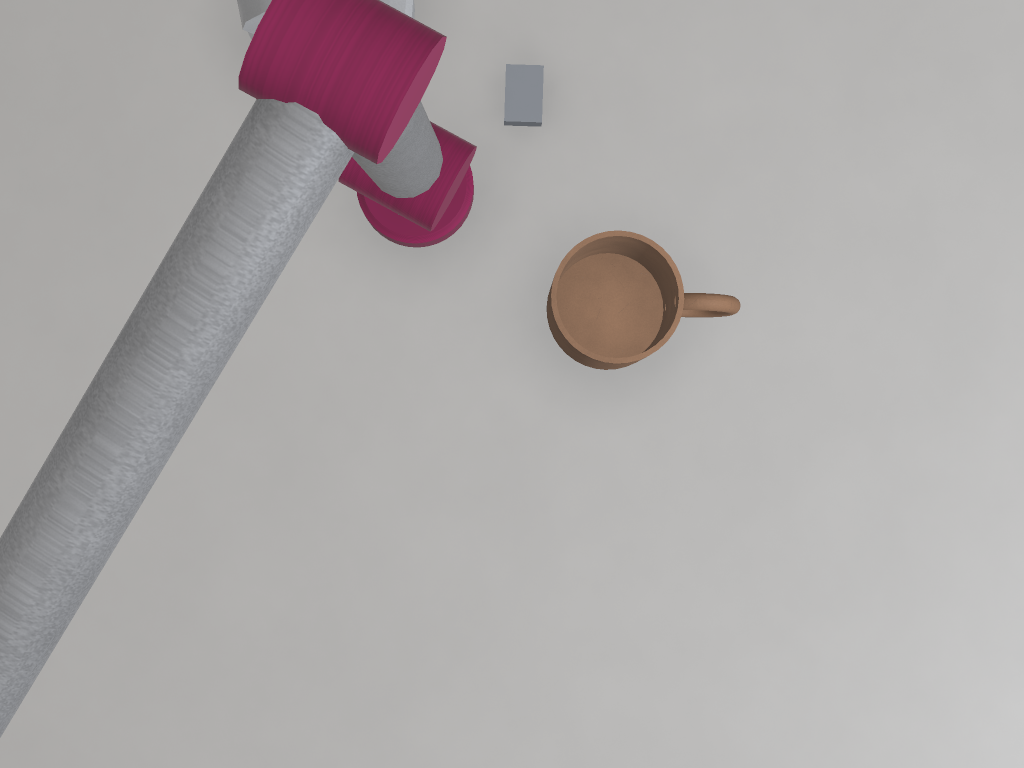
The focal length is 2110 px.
I'd like the distance from the camera to the block at 523,95. Report lengths in m. No need to be exact. Number only.
1.3
how much further back is pixel 994,662 compared to pixel 197,394
Report lengths in m. No need to be exact. Number only.
0.5
So is the mug at 622,300 further from the camera than 1 m, would you say? Yes or no?
yes
Tell me the distance from the camera to pixel 905,432. Report lengths in m. No need to be exact. Number only.
1.3
